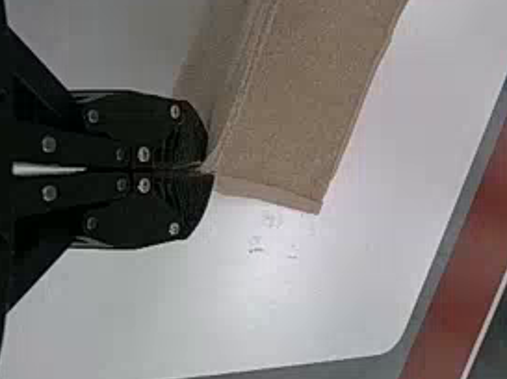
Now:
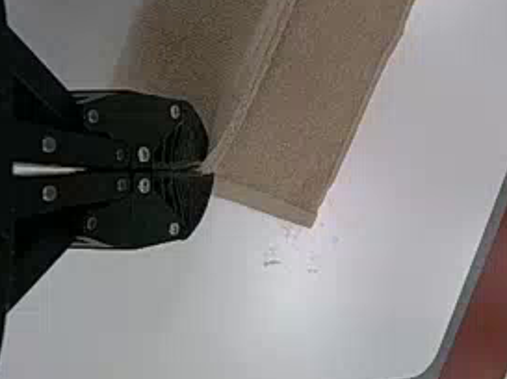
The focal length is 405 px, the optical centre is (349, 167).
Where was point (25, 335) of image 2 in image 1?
[32, 313]
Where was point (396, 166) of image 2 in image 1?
[369, 161]
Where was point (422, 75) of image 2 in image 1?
[394, 79]
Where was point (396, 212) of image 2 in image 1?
[368, 203]
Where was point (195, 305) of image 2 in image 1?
[185, 287]
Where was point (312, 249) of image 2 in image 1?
[292, 237]
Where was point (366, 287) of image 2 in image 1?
[340, 271]
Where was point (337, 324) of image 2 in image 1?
[312, 304]
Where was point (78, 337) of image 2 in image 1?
[80, 315]
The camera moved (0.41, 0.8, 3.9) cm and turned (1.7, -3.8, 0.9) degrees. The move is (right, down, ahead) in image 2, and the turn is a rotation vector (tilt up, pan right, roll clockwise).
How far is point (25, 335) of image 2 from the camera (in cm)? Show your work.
In image 1: (32, 313)
Lens distortion: small
With the camera's turn undone = (32, 313) rotated by (-1.7, 3.8, -0.9) degrees = (72, 324)
Parallax in x = 72 - 25 = 47 px
Pixels from centre = 72 - 349 = -277 px
Depth = (focal length × move right - pixels from centre × move ahead) / parallax = (405 × 0.41 - (-277) × 3.9) / 47 = (166.05 - (-1080.3)) / 47 = 1246.35 / 47 = 26.5 cm
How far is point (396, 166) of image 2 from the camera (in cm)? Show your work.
In image 1: (369, 161)
Lens distortion: small
With the camera's turn undone = (369, 161) rotated by (-1.7, 3.8, -0.9) degrees = (396, 172)
Parallax in y = 172 - 166 = 6 px, too small to triangulate
Estimated depth ≈ 43.0 cm
